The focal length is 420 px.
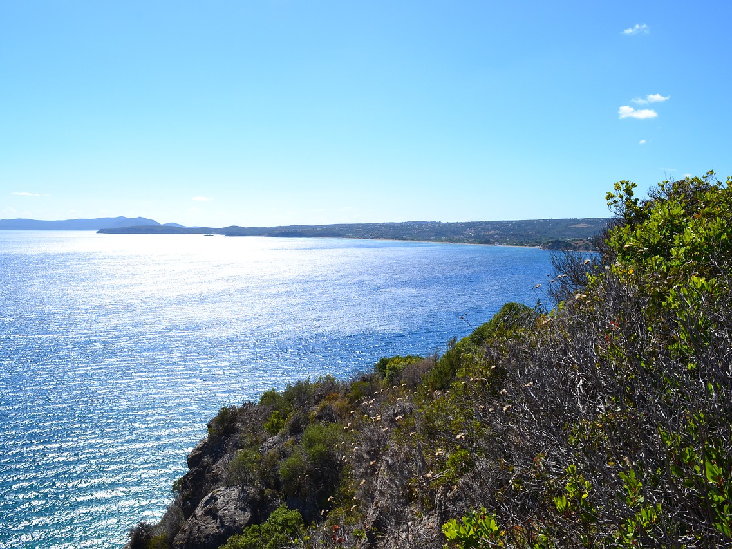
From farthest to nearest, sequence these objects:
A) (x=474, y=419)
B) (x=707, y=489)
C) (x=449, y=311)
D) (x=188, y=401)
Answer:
(x=449, y=311) → (x=188, y=401) → (x=474, y=419) → (x=707, y=489)

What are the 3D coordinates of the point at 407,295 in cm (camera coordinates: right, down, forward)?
(608, 320, 6307)

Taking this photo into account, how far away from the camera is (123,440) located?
23.2 metres

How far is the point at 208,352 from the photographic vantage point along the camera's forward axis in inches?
1480

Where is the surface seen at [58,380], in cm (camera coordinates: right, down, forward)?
(-2223, 766, 3029)

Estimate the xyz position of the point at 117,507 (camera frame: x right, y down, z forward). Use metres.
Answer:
(-10.84, 10.17, 18.28)

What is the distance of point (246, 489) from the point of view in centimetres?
1440

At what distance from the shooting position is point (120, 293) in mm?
64744

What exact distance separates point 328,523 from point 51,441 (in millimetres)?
20427

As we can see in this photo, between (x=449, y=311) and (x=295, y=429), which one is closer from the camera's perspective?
(x=295, y=429)

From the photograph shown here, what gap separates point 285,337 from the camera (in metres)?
41.8

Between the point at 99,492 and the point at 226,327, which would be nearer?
the point at 99,492

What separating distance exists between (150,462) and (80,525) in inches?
176

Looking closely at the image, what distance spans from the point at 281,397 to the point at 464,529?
67.2ft

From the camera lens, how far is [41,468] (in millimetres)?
20350

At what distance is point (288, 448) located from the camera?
53.4 feet

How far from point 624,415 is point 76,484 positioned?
23629 millimetres

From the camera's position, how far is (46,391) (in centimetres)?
2828

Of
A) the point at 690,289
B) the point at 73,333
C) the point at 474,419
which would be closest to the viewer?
the point at 690,289

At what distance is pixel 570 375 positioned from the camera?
5.07m

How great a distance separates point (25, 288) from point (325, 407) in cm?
6985

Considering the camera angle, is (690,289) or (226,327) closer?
(690,289)

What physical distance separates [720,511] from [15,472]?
2679cm
